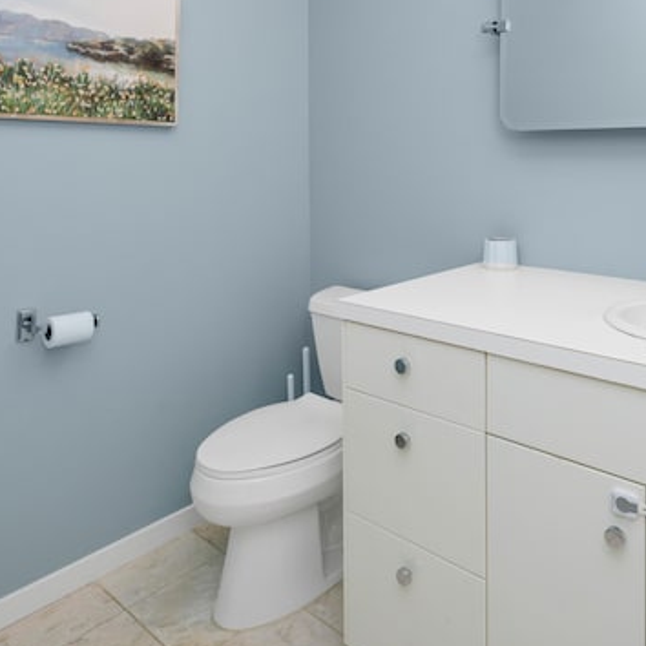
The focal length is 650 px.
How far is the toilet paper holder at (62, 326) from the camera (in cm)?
175.2
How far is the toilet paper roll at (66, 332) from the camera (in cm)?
176.0
